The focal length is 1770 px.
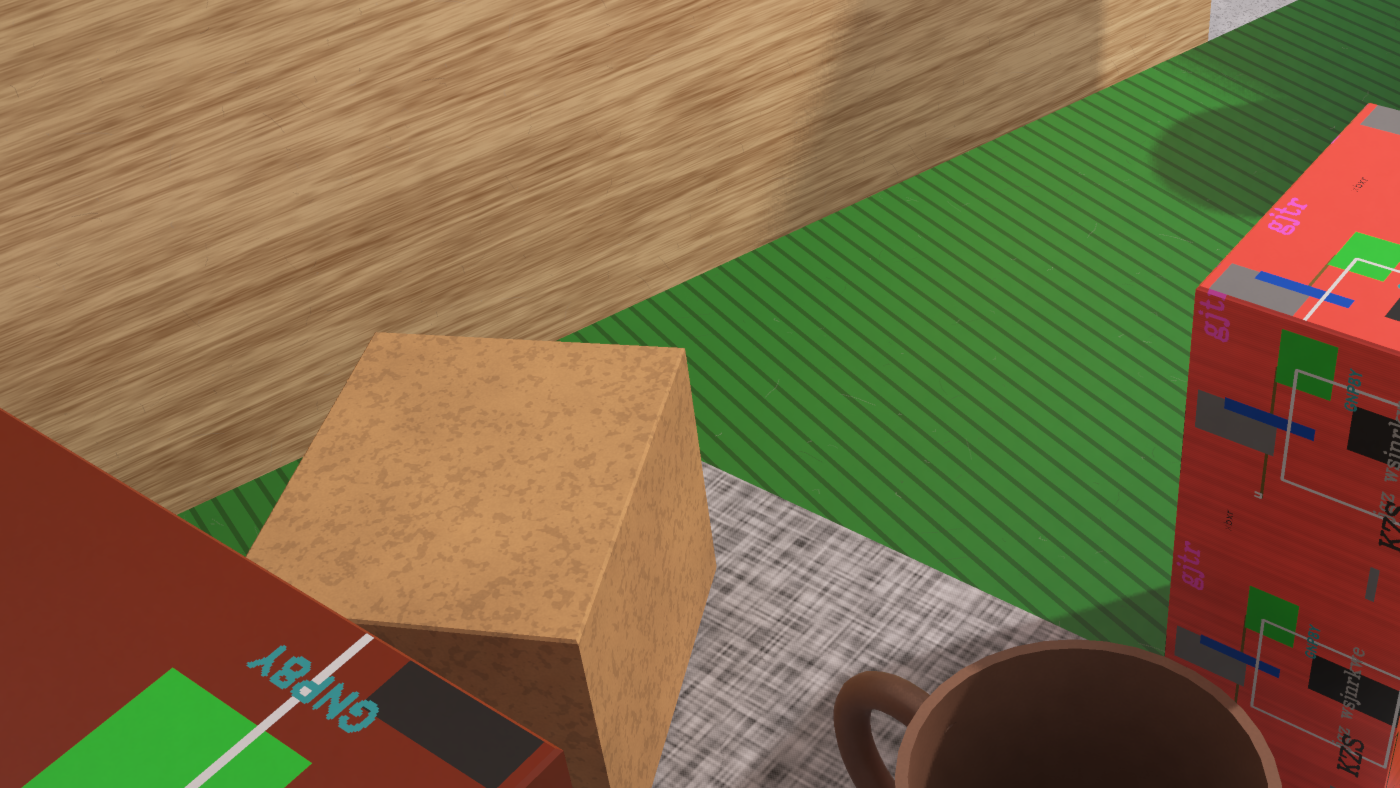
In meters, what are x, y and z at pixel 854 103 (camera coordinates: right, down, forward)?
(0.091, -0.171, 1.042)

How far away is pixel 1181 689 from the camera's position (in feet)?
1.41

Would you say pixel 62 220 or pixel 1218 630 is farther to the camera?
pixel 62 220

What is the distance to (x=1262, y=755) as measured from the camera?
1.331ft

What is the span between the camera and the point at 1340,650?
454 millimetres

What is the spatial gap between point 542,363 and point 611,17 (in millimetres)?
426

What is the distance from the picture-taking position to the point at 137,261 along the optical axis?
84.2cm

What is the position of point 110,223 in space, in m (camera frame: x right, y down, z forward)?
(-0.275, -0.080, 0.825)

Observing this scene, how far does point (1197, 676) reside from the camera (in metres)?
0.43

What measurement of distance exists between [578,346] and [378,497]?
0.08 meters

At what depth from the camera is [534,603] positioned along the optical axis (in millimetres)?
458

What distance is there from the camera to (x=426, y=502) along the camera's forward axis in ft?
1.62

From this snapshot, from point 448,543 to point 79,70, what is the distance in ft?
1.34

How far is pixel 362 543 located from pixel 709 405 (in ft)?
0.69

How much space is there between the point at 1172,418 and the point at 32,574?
0.43 meters

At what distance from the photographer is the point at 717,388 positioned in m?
0.67

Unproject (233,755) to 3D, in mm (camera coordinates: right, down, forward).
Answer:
(-70, 54, 266)

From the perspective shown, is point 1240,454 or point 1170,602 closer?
point 1240,454

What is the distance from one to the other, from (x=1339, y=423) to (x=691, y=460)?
0.676 feet

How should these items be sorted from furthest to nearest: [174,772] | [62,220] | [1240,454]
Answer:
[62,220] > [1240,454] > [174,772]

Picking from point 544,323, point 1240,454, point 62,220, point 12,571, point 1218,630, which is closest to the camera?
point 12,571

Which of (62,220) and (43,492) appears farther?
(62,220)

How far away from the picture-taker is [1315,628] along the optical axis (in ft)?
1.50
